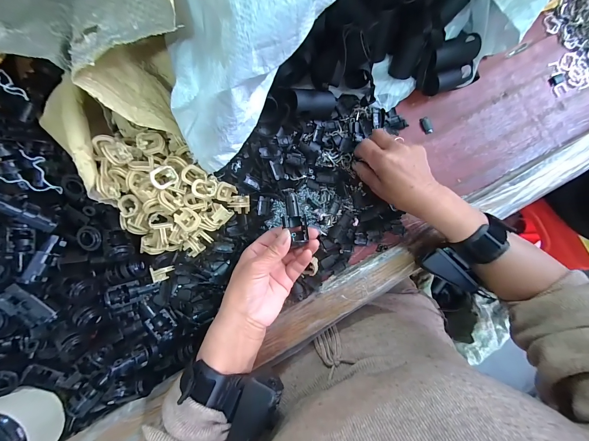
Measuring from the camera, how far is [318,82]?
0.986ft

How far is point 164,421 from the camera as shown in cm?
22.1

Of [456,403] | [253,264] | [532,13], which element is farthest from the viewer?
[532,13]

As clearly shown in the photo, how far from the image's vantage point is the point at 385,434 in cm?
17.4

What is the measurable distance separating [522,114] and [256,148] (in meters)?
0.403

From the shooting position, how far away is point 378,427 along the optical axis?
7.03 inches

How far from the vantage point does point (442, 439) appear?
0.163 meters

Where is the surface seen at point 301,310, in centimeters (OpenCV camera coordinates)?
(0.9, 11.6, 32.0)

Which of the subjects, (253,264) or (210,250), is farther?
(210,250)

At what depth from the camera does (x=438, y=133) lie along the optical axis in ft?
1.197

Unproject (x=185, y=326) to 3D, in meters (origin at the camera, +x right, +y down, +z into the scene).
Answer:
(-0.135, 0.131, 0.308)

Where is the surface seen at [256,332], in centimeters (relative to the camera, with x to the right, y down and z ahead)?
(-3.8, 11.1, 24.8)

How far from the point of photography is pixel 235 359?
23.9 cm

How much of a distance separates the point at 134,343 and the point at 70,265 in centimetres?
11.3

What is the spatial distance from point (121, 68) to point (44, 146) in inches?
5.73

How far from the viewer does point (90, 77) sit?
211 mm

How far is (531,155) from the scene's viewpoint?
0.373 metres

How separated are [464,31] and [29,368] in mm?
650

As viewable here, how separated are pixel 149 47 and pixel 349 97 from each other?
252mm

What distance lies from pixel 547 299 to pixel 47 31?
0.522 metres

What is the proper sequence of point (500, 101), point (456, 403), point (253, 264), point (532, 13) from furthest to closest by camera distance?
point (500, 101)
point (532, 13)
point (253, 264)
point (456, 403)

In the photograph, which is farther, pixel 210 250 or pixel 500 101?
pixel 500 101

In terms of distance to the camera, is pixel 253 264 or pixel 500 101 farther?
pixel 500 101
